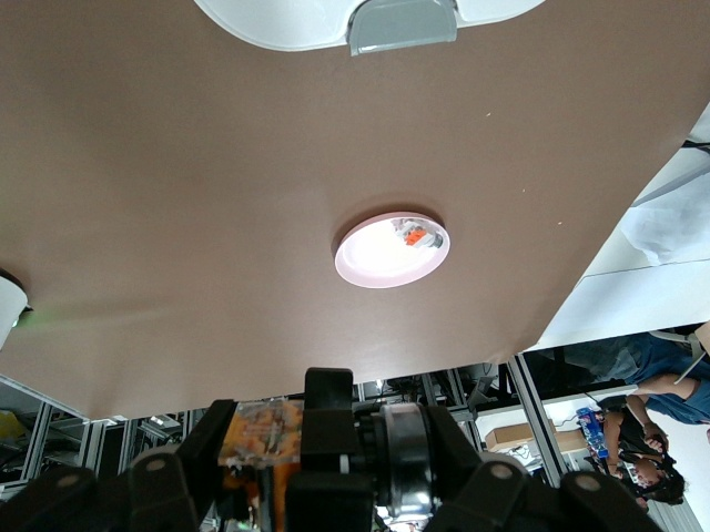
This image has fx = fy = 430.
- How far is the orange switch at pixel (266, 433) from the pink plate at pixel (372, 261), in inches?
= 21.9
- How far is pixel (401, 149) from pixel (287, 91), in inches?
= 6.0
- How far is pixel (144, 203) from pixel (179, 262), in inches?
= 4.9
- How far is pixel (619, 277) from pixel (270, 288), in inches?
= 28.6
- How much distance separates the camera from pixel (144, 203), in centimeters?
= 52.5
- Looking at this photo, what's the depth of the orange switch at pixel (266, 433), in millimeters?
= 133
